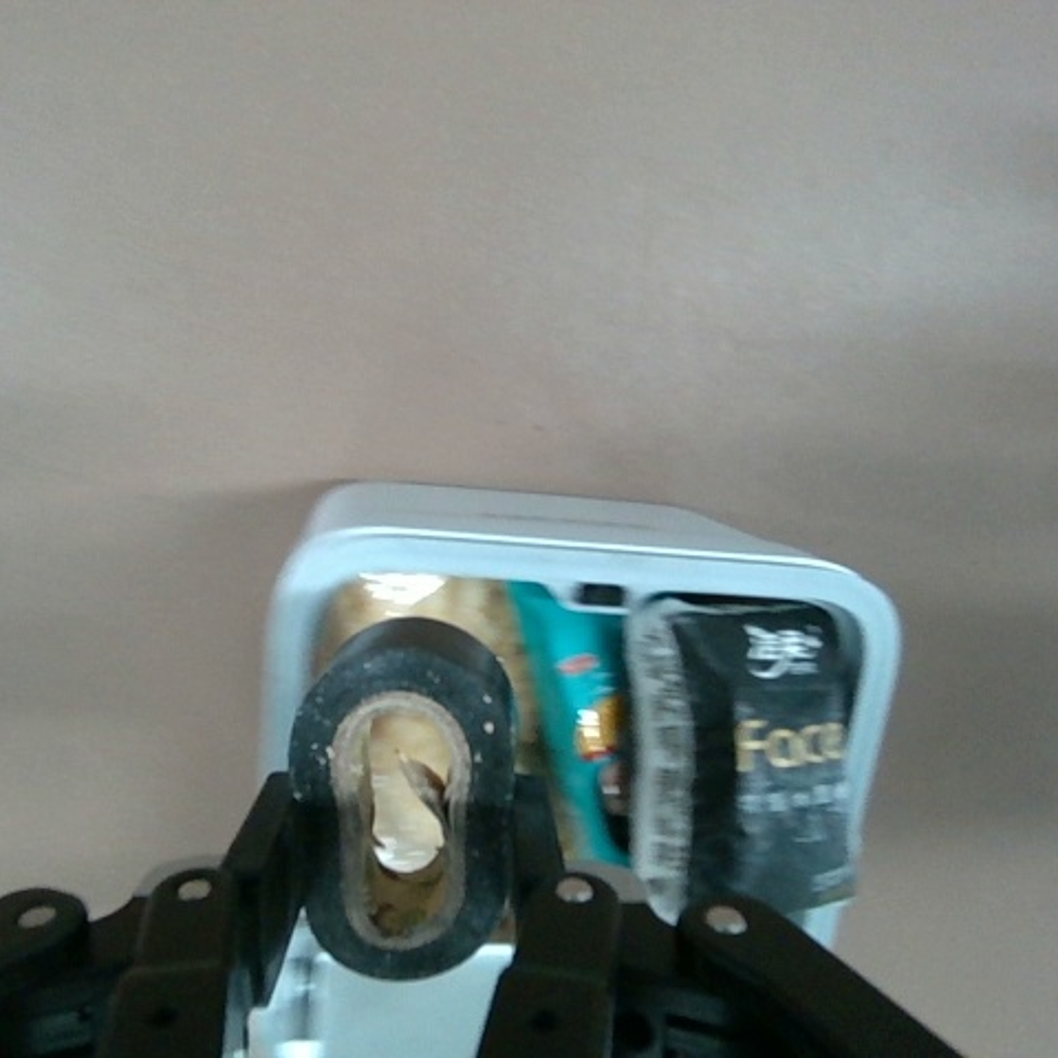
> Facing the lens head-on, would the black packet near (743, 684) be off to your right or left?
left
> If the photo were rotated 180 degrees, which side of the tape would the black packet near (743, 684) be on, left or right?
left
